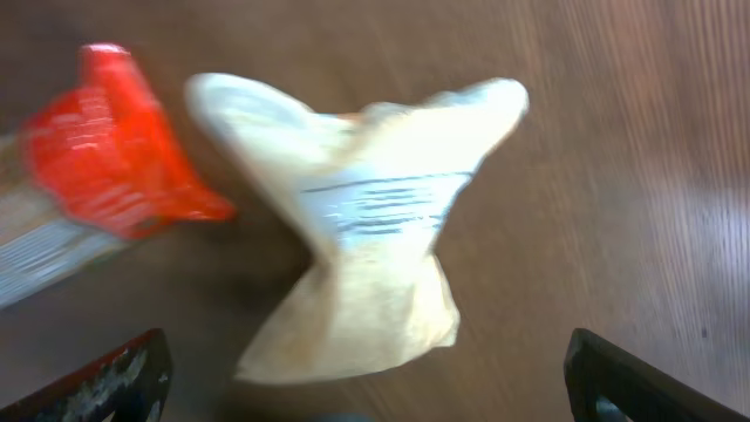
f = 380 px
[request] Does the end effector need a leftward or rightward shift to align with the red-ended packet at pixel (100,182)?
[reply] I'm going with left.
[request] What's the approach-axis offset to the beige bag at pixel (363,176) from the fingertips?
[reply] 2.5 in along the approach axis.
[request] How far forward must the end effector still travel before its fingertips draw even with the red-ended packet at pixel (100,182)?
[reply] Around 3.9 in to go.
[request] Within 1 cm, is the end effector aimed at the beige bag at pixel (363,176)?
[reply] No
